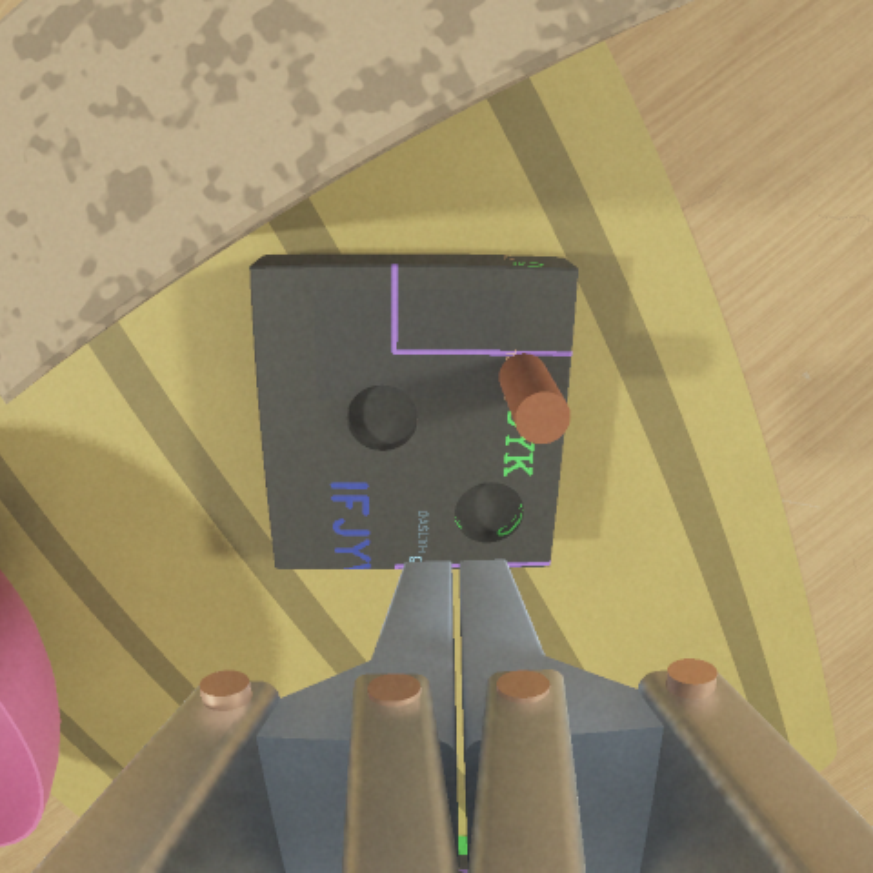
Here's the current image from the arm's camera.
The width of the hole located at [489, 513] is 17 millimeters.
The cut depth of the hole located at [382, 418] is 3 millimeters.
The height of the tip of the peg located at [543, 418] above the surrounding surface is 24 millimeters.
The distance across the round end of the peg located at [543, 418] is 11 millimeters.
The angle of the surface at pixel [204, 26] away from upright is 90°.
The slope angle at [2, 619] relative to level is 74°.
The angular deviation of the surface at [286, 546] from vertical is 90°.
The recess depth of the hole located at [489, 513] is 5 millimeters.
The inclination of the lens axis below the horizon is 66°.
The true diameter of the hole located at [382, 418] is 16 millimeters.
